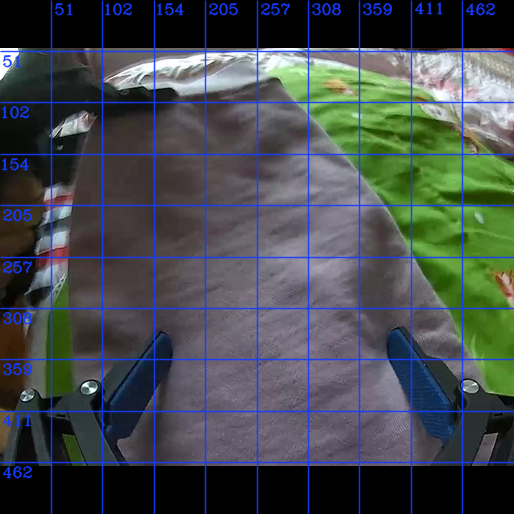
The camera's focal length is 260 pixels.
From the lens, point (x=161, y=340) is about 3.9 inches away.
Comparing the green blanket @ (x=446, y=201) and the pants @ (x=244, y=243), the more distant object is the green blanket.
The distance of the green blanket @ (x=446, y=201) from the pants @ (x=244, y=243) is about 6.5 inches.
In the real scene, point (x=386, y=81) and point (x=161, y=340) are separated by 15.9 inches, point to point.
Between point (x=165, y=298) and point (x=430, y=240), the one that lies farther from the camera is point (x=430, y=240).
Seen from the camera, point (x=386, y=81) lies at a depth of 10.8 inches.
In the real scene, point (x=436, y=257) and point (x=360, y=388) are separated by 4.2 inches, point to point.
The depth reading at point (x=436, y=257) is 5.5 inches.
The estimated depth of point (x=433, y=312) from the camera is 3.9 inches.
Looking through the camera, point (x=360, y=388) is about 3.5 inches away.
